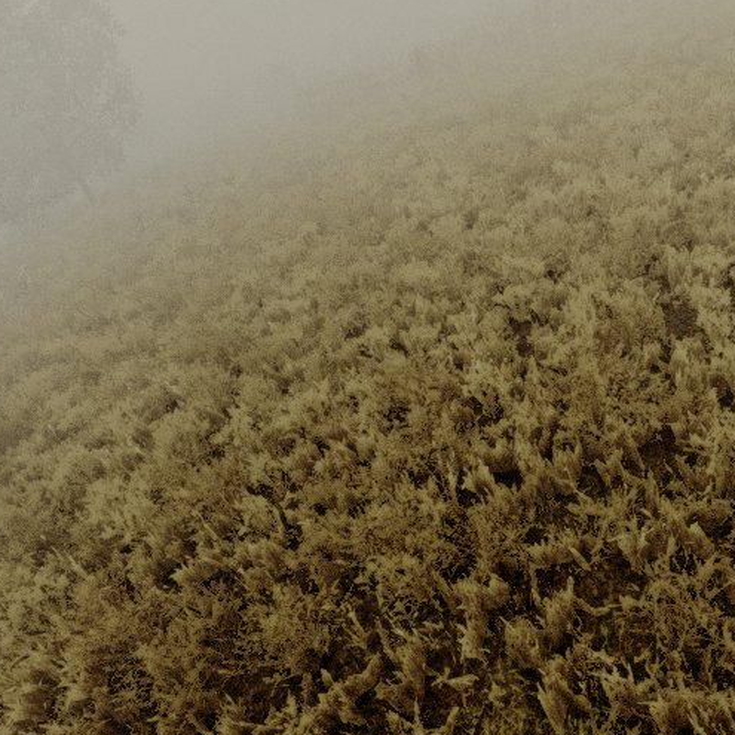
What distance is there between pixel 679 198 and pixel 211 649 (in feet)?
21.5

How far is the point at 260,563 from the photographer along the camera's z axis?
4227 mm

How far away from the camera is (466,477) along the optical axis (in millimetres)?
4089

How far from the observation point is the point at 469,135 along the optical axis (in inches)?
446

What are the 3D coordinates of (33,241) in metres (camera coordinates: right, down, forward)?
(-18.45, -7.20, 27.68)

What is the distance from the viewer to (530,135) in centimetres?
929

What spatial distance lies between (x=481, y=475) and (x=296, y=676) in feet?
6.14

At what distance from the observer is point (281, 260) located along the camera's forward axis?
901cm

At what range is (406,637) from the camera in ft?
10.2

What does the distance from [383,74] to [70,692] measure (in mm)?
28846

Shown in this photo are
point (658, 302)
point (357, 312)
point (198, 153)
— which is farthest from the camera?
point (198, 153)

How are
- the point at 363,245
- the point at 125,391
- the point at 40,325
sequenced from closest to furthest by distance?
the point at 125,391 → the point at 363,245 → the point at 40,325

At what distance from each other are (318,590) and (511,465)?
182cm

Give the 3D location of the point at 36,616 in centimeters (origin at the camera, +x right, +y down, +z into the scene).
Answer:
(-274, 205, 446)

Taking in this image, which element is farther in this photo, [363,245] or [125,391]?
[363,245]

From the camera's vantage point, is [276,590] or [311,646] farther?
[276,590]

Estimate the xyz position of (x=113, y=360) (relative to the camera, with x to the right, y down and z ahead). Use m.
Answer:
(-4.35, -0.19, 8.69)

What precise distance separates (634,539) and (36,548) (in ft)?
18.6

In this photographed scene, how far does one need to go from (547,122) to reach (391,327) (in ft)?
23.7

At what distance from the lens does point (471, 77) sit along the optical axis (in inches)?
639

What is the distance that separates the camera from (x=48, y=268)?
17069 mm

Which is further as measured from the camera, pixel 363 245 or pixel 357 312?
pixel 363 245

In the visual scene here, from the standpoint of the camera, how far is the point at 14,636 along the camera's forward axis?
4534mm
